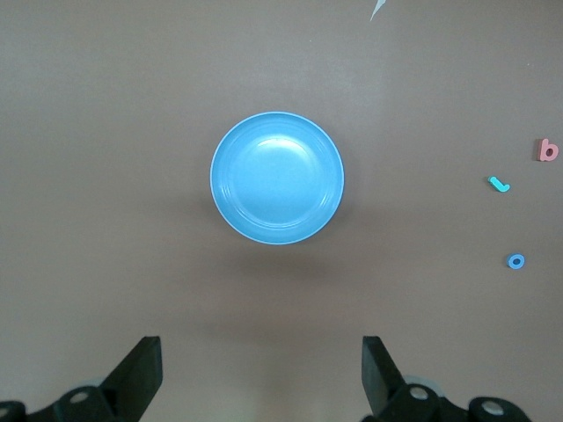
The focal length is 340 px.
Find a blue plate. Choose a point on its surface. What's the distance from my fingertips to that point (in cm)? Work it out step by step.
Where the fingertips would meet: pixel (262, 343), depth ≈ 16.4 cm
Blue plate: pixel (277, 178), depth ≈ 52.1 cm
Ahead = object depth - fingertip depth = 52.1 - 16.4 = 35.7 cm
Right of the fingertips ≈ 0.0 cm
Down from the fingertips ≈ -11.7 cm
Straight-line distance = √(ahead² + right² + down²) = √(35.7² + 0.0² + (-11.7)²) = 37.6 cm
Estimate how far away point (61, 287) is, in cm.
58.1
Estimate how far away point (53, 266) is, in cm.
57.2
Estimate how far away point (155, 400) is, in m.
0.623
